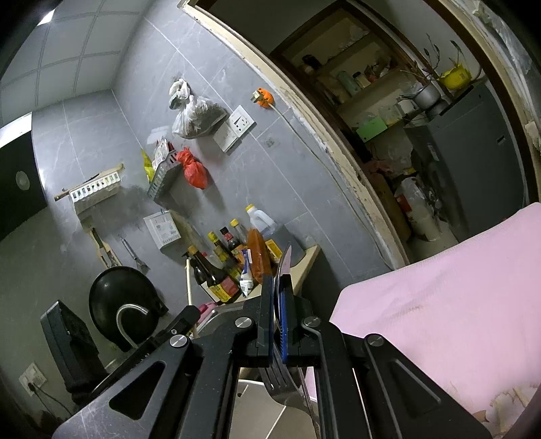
Measured point to point, the surface at (114, 149) and the surface at (292, 69) are 62 inches apart.
The direct distance between the surface at (294, 153) and the surface at (296, 315) works out to 23 inches.
Depth comparison of the surface at (292, 69) and the surface at (440, 219): the farther is the surface at (292, 69).
Between the surface at (265, 176) and the surface at (296, 315), the lens is nearest to the surface at (296, 315).
From the lens, the surface at (294, 153) is about 24 inches away.
